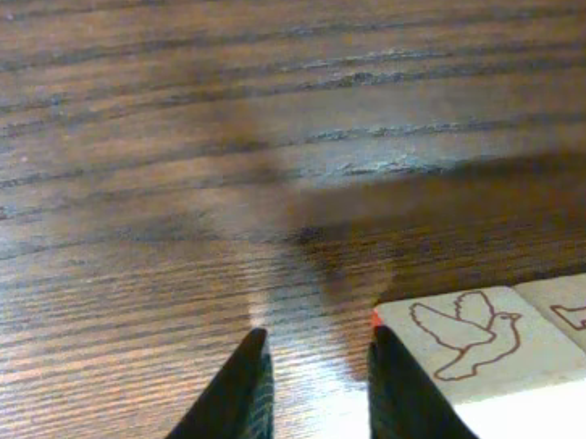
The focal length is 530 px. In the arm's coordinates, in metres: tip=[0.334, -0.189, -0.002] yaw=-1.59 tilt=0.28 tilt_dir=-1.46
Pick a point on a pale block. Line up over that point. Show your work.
Pale block: at (517, 378)
Where the gripper would land: (309, 323)
Offset right in the image ≈ 0.026 m
Offset up in the image ≈ 0.006 m, ignoring height (the point only appears below the landing spot because of the viewpoint)
Image right, in the arm's axes = (cos(yaw), sin(yaw)) = (cos(-1.59), sin(-1.59)) = (-0.019, -1.000)
Image up, in the arm's axes = (-sin(yaw), cos(yaw)) = (1.000, -0.019)
Move = offset right * image right + offset up * image up = 0.026 * (-0.019, -1.000) + 0.006 * (1.000, -0.019) = (0.006, -0.026) m
Goal = tip + move = (0.334, -0.189) + (0.006, -0.026) = (0.340, -0.215) m
Distance to move = sqrt(0.006^2 + (-0.026)^2) = 0.027 m
Lined up before the move (within 0.02 m)? 0.027 >= 0.02, so no
